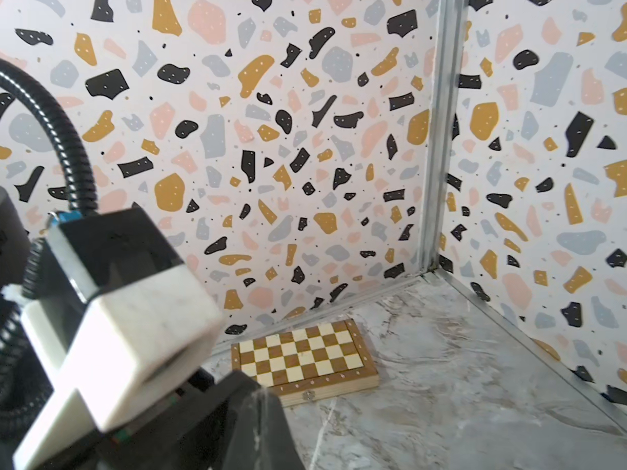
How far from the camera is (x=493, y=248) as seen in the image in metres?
0.72

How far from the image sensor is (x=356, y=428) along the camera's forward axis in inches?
21.75

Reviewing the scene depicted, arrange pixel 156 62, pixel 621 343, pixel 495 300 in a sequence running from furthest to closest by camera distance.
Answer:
1. pixel 495 300
2. pixel 621 343
3. pixel 156 62

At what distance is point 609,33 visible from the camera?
1.541 feet

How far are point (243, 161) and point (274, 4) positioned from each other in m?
0.24

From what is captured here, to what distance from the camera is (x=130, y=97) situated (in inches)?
19.26

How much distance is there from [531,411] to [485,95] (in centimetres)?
47.0

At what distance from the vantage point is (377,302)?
2.517 feet

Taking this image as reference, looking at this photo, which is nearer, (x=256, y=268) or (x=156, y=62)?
(x=156, y=62)

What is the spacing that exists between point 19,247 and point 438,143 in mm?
728

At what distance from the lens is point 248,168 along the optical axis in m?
0.62

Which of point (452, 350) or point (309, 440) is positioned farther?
point (452, 350)

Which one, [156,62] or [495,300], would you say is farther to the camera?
[495,300]

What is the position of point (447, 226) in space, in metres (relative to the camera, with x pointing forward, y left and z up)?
(0.813, -0.285, 0.019)

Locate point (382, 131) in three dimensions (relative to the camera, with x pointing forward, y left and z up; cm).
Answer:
(69.2, -12.8, 18.9)

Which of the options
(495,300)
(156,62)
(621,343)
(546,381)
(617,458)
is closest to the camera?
(156,62)

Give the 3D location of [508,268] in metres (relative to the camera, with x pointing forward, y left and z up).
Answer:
(0.703, -0.350, -0.055)

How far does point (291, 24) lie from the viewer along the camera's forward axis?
0.54 meters

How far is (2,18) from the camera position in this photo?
1.267ft

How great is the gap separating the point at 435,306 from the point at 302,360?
0.991 ft

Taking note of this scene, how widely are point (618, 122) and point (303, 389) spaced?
54.4 cm

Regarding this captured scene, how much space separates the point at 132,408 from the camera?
0.270ft

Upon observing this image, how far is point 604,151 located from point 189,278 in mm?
599
